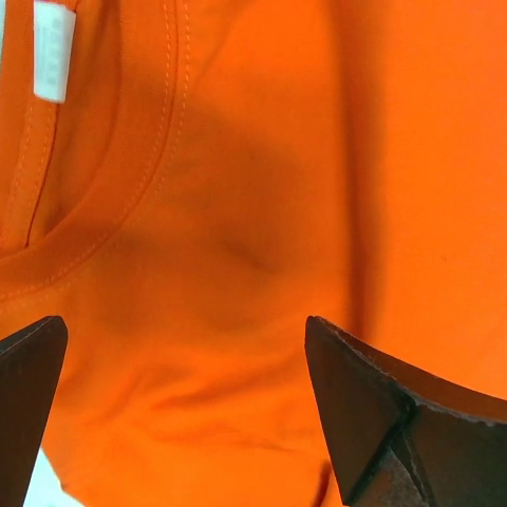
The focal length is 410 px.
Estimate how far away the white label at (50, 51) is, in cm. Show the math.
Real size: about 1.1 cm
Edges: (34, 51), (70, 51)
Size in pixels = 70 - 34 = 36 px
Depth = focal length * real size / size in pixels = 410 * 1.1 / 36 = 12.5 cm
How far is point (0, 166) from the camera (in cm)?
15.2
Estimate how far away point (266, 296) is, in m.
0.175
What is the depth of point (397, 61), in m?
0.139
